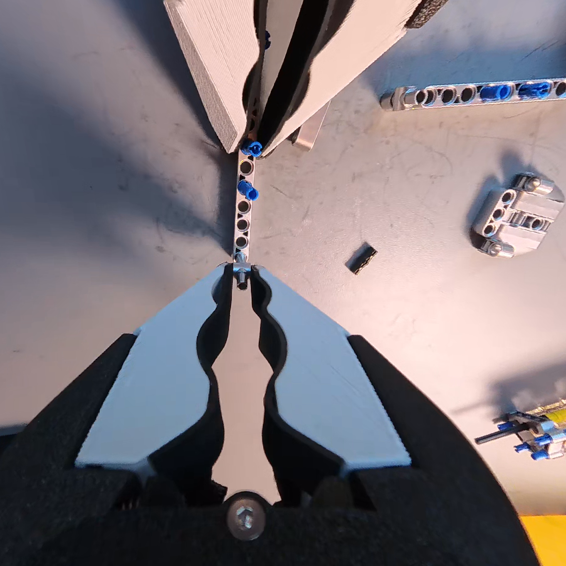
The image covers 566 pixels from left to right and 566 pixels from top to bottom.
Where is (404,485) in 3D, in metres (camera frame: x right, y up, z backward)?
(0.021, -0.037, -0.061)

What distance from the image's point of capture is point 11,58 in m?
0.116

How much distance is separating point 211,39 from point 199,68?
1.0 centimetres

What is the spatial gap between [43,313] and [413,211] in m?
0.192

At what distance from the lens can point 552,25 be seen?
15.7 centimetres

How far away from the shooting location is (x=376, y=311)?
0.652 feet

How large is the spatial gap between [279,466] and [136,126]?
0.441 ft

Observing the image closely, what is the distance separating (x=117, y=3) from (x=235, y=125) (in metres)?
0.061

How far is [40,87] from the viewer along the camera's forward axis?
4.76 inches

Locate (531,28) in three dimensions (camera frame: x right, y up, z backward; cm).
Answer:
(9.8, 10.2, -15.5)

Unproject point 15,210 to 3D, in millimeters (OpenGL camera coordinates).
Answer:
(-116, 31, -134)

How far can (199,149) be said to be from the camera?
143mm

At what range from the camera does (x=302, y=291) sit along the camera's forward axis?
18.3 centimetres

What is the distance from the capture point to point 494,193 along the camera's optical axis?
0.180m

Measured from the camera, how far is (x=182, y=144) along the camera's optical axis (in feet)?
0.462

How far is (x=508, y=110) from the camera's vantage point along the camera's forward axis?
168 mm
